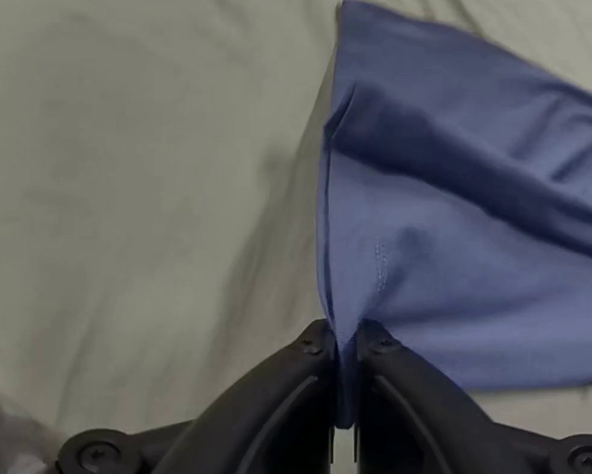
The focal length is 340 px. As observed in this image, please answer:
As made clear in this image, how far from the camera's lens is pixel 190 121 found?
206mm

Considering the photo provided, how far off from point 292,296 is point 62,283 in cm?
13.4

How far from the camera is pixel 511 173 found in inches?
8.08

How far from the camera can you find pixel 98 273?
176 mm

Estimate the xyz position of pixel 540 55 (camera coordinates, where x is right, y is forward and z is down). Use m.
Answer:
(0.275, 0.277, -0.199)

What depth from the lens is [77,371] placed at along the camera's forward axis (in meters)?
0.16

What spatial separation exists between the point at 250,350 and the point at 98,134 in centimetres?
16.4

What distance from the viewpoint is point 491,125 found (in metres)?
0.23

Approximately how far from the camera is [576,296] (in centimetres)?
19.7

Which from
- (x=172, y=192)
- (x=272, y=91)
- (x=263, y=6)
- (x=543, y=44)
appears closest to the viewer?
(x=172, y=192)

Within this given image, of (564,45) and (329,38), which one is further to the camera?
(564,45)

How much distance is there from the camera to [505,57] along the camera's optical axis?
0.839 feet

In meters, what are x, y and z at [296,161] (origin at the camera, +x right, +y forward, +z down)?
(0.000, 0.205, -0.046)

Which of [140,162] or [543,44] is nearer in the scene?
[140,162]

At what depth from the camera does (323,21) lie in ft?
0.80

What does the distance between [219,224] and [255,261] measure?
0.03 m

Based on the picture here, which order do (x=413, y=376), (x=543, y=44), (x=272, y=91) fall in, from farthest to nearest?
(x=543, y=44) > (x=272, y=91) > (x=413, y=376)

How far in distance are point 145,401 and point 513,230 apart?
0.842 ft

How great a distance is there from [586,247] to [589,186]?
59 millimetres

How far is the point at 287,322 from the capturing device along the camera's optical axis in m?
0.18

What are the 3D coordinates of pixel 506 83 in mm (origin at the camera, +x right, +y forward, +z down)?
(188, 244, -134)

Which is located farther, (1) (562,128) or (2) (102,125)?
(1) (562,128)

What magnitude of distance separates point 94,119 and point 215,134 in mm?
89
